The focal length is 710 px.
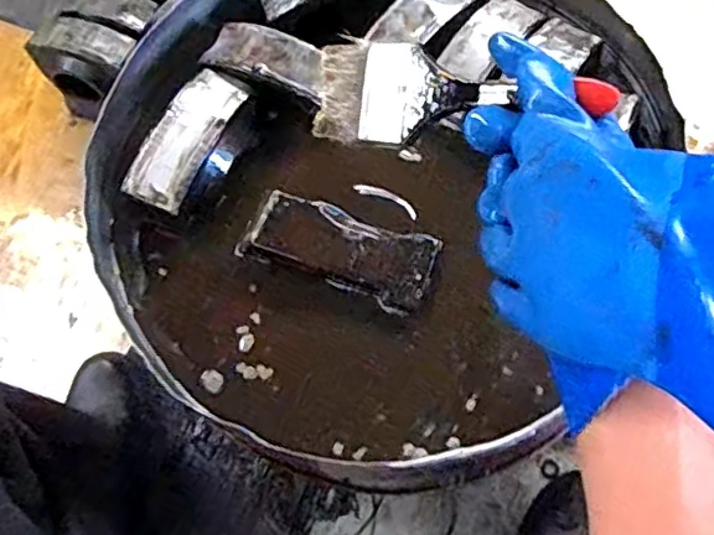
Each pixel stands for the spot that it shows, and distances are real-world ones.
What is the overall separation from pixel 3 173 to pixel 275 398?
2.476 feet

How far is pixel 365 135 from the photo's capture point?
473 millimetres

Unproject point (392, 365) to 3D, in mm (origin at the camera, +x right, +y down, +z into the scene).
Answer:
(34, 83, 646)

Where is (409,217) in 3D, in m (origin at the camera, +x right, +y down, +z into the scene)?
(0.054, -0.052, 0.701)

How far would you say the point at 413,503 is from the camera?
0.911 m

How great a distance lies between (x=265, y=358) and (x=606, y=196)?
1.336ft

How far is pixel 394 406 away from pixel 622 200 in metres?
0.369

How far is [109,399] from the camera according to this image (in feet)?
3.142

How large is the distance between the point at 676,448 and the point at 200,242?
497 mm

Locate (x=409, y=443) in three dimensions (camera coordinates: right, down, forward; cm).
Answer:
(4.7, 14.5, 63.1)

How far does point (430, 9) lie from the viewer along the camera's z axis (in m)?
0.725

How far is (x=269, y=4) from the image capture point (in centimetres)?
75.2

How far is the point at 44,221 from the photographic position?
1.127 meters

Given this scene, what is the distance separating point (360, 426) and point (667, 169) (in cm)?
39.7

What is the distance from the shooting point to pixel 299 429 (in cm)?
63.8

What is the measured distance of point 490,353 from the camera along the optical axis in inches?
25.32

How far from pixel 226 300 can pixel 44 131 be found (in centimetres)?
68.1

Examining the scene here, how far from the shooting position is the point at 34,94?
3.989 feet
